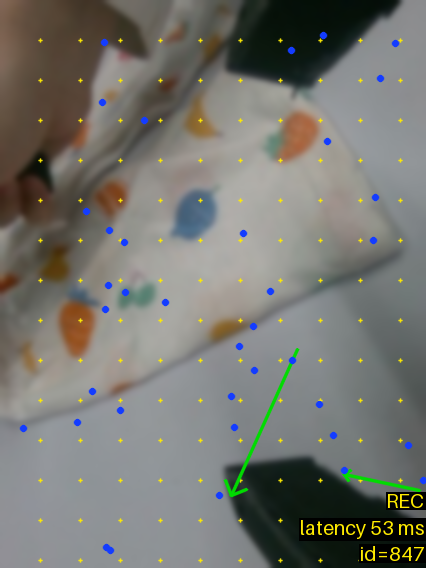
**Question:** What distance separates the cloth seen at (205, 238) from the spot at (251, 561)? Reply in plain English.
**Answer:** The estimated distance from the spot at (251, 561) to the cloth seen at (205, 238) is 13.5cm.

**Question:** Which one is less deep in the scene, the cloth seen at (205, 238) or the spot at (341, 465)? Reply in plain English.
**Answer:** Weighing the cloth seen at (205, 238) against the spot at (341, 465) for camera distance, the nearer is the spot at (341, 465).

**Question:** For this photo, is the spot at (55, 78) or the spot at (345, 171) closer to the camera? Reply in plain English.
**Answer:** Of the spot at (55, 78) and the spot at (345, 171), nearest the camera position is the spot at (345, 171).

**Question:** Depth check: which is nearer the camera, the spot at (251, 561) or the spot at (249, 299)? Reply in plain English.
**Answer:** Looking at the spot at (251, 561) and the spot at (249, 299), what sits nearer the lens is the spot at (251, 561).

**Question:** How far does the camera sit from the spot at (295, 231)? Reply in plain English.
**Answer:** The camera is separated from the spot at (295, 231) by 16.0cm.

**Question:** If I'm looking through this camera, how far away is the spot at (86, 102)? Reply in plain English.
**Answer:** The spot at (86, 102) has a depth from the camera of 21.8cm.

